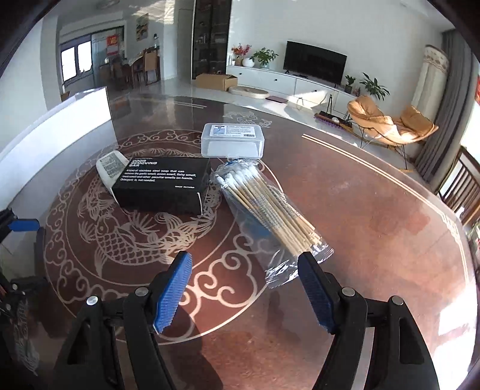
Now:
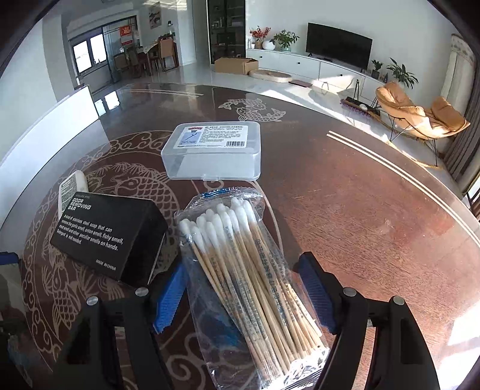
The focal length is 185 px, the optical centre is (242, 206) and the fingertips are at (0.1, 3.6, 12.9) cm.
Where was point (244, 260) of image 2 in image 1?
[260, 190]
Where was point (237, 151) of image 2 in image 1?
[250, 139]
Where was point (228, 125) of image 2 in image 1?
[241, 126]
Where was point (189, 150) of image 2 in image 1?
[220, 137]
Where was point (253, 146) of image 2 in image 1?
[260, 137]
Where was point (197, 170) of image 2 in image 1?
[224, 151]
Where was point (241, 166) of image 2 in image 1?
[253, 149]
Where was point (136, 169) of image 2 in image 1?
[172, 152]
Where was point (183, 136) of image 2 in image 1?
[213, 130]
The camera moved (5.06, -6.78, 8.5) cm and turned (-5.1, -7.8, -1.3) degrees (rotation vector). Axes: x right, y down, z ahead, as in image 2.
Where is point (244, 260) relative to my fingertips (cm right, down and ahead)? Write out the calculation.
Same point in image 1: (260, 190)
Lens distortion: small
Corrected for the turn = (260, 190) rotated by (5.1, 7.8, 1.3) degrees = (287, 173)
Parallax in y = 173 - 260 = -87 px
Pixels from centre = 173 - 206 = -33 px
Depth = (focal length * move down - pixels from centre * move ahead) / parallax = (185 * (-6.78) - (-33) * 8.5) / (-87) = (-1254.3 - (-280.5)) / (-87) = -973.8 / (-87) = 11.2 cm
Right of the camera ≈ 0.1 cm
Down from the camera ≈ 3.4 cm
From the fingertips = (right, down, depth) - fingertips = (0.1, 3.4, 11.2) - (0.1, 3.6, 12.9) = (0.0, -0.2, -1.7) cm
Between the fingers? yes
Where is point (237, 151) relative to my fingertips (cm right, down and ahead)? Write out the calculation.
Same point in image 1: (250, 139)
Lens distortion: small
Corrected for the turn = (250, 139) rotated by (5.1, 7.8, 1.3) degrees = (278, 119)
Parallax in x = 278 - 237 = 41 px
Pixels from centre = 278 - 242 = 36 px
Depth = (focal length * move right - pixels from centre * move ahead) / parallax = (185 * 5.06 - 36 * 8.5) / 41 = (936.1 - 306) / 41 = 630.1 / 41 = 15.4 cm
Right of the camera = (x - centre x) * depth / focal length = (237 - 242) * 15.4 / 185 = -0.4 cm
Down from the camera = (y - centre y) * depth / focal length = (151 - 206) * 15.4 / 185 = -4.6 cm
From the fingertips = (right, down, depth) - fingertips = (-0.4, -4.6, 15.4) - (0.1, 3.6, 12.9) = (-0.5, -8.2, 2.5) cm
Between the fingers? no
